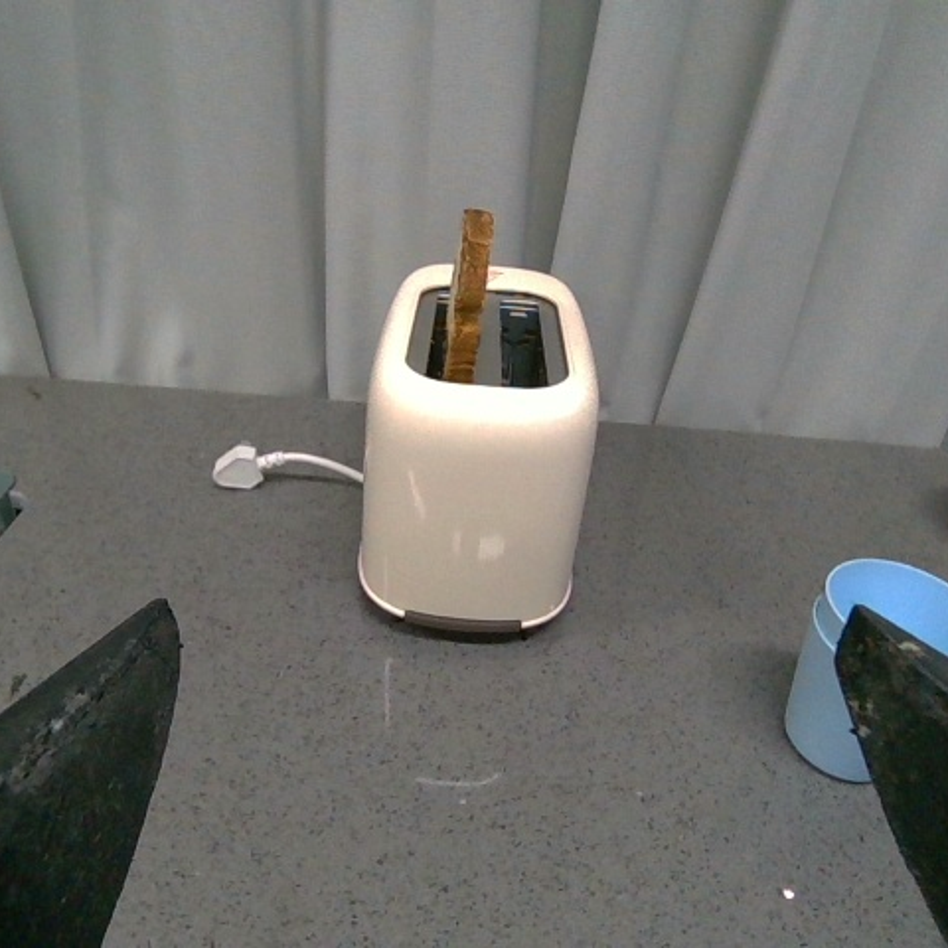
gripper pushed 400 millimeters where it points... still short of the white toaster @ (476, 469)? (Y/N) N
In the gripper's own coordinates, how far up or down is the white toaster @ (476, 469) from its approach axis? 133 millimeters down
